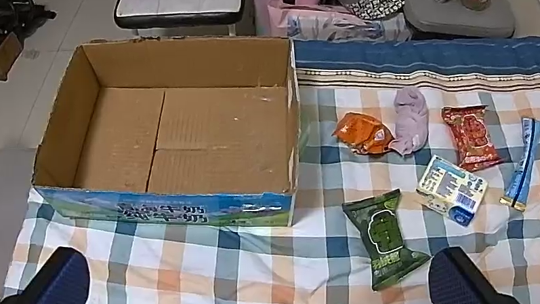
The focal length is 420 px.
With the least rotation, the arm should get the empty cardboard box near (179, 134) off the edge of the image. Should the camera yaw right or left?
right
If I tell a helper to swap the orange packet near (363, 132) with the blue stick pack near (526, 163), in which direction would they carry the orange packet near (363, 132) across the image, left or right?
right
To push the green packet near (383, 239) away from the red packet near (471, 136), should I put my hand on the left or right side of the green packet near (383, 239), as seen from the camera?
right
If a wiper moved leftward across the whole photo, which would it pass later, the blue stick pack near (526, 163) or the orange packet near (363, 132)?
the orange packet
